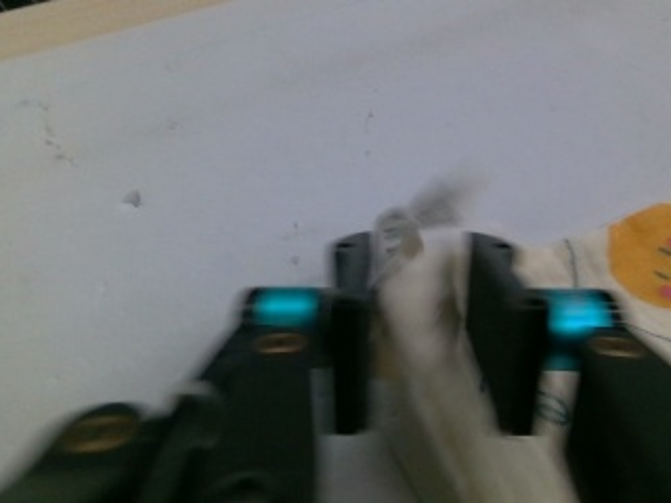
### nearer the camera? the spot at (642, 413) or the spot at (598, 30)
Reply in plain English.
Of the spot at (598, 30) and the spot at (642, 413), the one nearer the lens is the spot at (642, 413).

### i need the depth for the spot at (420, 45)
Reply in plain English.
The z-distance from the camera to the spot at (420, 45) is 0.181 m.

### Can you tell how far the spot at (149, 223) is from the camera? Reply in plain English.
The z-distance from the camera to the spot at (149, 223) is 0.148 m.

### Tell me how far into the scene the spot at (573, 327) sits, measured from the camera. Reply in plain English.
The spot at (573, 327) lies at roughly 0.071 m from the camera.

